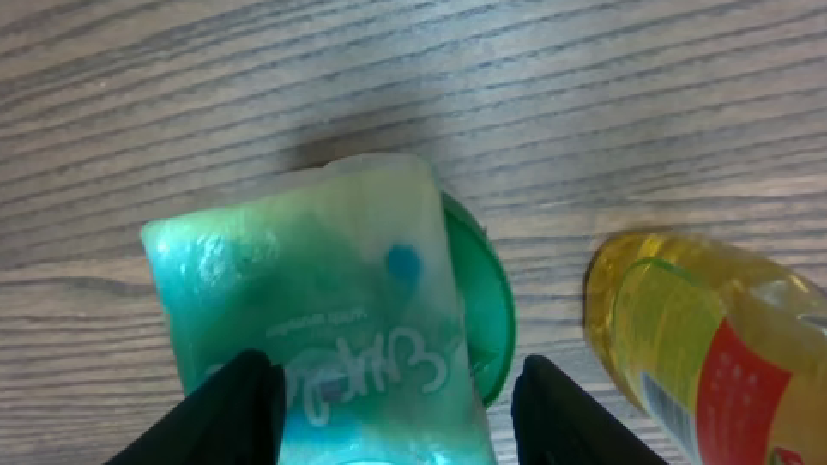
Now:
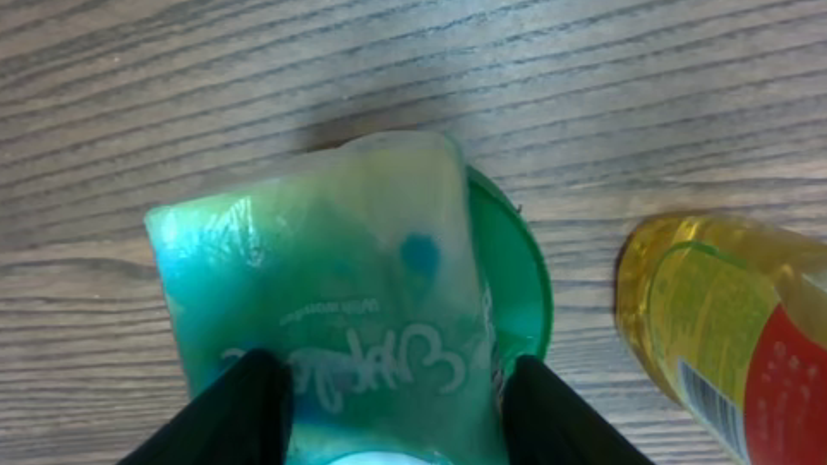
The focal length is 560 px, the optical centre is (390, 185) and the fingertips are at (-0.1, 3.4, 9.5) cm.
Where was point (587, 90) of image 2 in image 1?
[555, 113]
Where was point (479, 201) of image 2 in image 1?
[450, 221]
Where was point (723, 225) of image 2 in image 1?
[681, 243]
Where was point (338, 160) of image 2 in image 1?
[323, 178]
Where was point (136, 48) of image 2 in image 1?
[122, 74]
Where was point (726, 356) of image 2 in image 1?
[681, 365]
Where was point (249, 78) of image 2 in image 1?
[232, 102]
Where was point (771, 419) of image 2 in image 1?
[718, 425]
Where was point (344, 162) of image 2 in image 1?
[328, 180]
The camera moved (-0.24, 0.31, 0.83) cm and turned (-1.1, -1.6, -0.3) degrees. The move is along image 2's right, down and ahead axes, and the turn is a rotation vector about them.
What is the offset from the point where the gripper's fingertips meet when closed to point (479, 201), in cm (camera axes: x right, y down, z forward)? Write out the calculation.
In image 1: (450, 221)
Lens distortion: small, but the point shifts too little to triangulate reliably
Depth by eye: about 11.1 cm
Right of the camera = (x - centre x) * depth / focal length = (479 - 390) * 11.1 / 560 = 1.8 cm
Down from the camera = (y - centre y) * depth / focal length = (201 - 185) * 11.1 / 560 = 0.3 cm
From the fingertips = (right, down, depth) - fingertips = (1.8, 0.3, 11.1) - (-0.1, 3.4, 9.5) = (1.9, -3.1, 1.6) cm
Between the fingers? no
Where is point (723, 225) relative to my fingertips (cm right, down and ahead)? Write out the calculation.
In image 1: (681, 243)
Lens distortion: small
With the camera's turn undone = (681, 243) rotated by (1.1, 1.6, 0.3) degrees = (700, 235)
Disparity in x = 700 - 723 = -23 px
Pixels from centre = 700 - 390 = 310 px
Depth = (focal length * move right - pixels from centre * move ahead) / disparity = (560 * (-0.24) - 310 * 0.83) / (-23) = (-134.4 - 257.3) / (-23) = -391.7 / (-23) = 17.0 cm
Right of the camera = (x - centre x) * depth / focal length = (723 - 390) * 17.0 / 560 = 10.1 cm
Down from the camera = (y - centre y) * depth / focal length = (225 - 185) * 17.0 / 560 = 1.2 cm
From the fingertips = (right, down, depth) - fingertips = (10.1, 1.2, 17.0) - (-0.1, 3.4, 9.5) = (10.2, -2.2, 7.5) cm
Between the fingers? no
